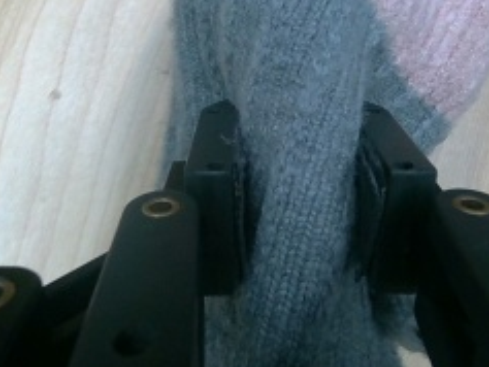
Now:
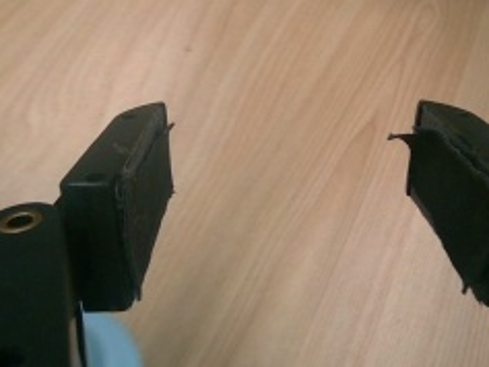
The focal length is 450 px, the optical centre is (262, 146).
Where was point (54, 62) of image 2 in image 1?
out of view
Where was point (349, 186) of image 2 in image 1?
hidden
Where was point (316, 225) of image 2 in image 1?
hidden
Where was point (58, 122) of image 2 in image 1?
out of view
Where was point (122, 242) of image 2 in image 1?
on the gripper
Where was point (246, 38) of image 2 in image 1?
[139, 58]
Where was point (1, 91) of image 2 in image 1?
out of view
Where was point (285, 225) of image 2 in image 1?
hidden
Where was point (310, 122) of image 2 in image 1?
hidden
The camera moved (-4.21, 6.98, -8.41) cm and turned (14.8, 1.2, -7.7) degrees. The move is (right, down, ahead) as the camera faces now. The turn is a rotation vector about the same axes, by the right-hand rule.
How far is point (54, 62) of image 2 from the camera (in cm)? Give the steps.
In image 1: out of view, so can't triangulate
Estimated depth ≈ 24.4 cm
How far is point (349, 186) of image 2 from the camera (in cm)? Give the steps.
In image 1: hidden, so can't triangulate
Estimated depth ≈ 23.2 cm
